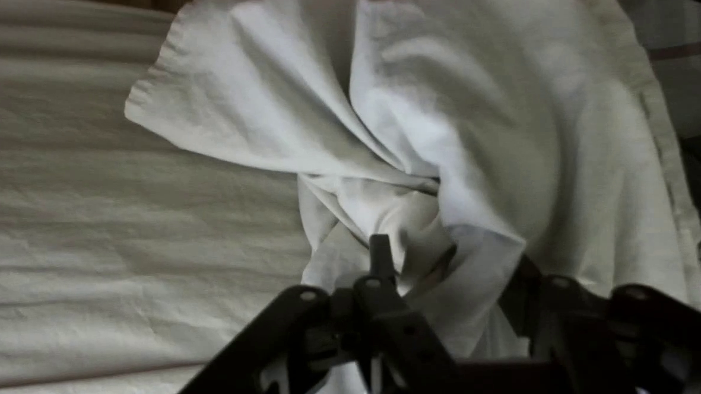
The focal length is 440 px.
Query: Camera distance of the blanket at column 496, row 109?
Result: It's 14.7cm away.
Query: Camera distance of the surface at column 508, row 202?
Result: It's 14.6cm away.
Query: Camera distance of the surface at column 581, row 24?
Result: It's 15.1cm away.
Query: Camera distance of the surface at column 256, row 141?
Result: It's 19.2cm away.
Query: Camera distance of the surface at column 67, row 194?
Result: It's 20.6cm away.
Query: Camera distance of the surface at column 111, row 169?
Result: It's 21.9cm away.
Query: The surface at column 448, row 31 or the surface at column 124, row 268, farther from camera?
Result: The farther one is the surface at column 124, row 268.
